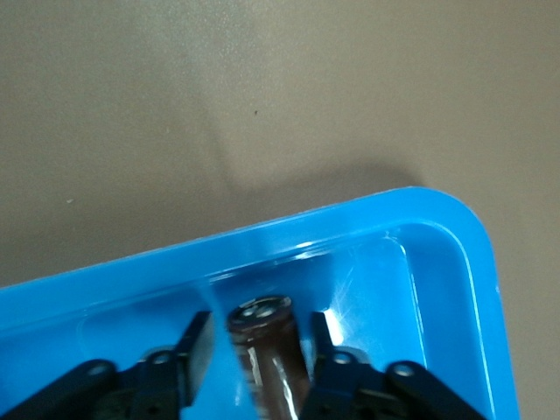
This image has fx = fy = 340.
For the log: distance between the spot at (x=109, y=86) and the dark brown electrolytic capacitor seen at (x=268, y=346)? -> around 12.5 centimetres
When you look at this photo, can you tell me which of the two, the spot at (x=500, y=156) or the spot at (x=109, y=86), is positioned farther away from the camera that took it? -> the spot at (x=500, y=156)
Is the dark brown electrolytic capacitor seen at (x=268, y=346) nearer than 6.9 centimetres to the camera or not? -> no
From this vantage point, how far off is the spot at (x=474, y=312)? -> around 13.9 centimetres
Compute the depth of the spot at (x=289, y=316) in camera coordinates. -> around 13.0 centimetres
From the camera, how far is the spot at (x=103, y=62)? -> around 14.2 centimetres
Camera-to-spot at (x=403, y=201) range? -> around 12.8 centimetres
